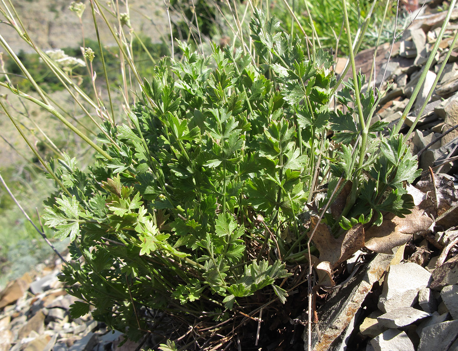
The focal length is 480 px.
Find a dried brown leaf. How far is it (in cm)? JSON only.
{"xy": [396, 230], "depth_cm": 46.2}
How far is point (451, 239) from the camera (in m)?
0.507
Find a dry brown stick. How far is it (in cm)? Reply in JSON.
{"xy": [434, 190], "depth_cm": 51.5}
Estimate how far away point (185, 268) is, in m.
0.495
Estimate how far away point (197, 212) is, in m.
0.471
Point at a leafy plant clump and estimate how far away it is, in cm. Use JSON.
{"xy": [225, 189], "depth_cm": 45.7}
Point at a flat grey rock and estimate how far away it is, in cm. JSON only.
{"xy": [401, 317], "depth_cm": 44.9}
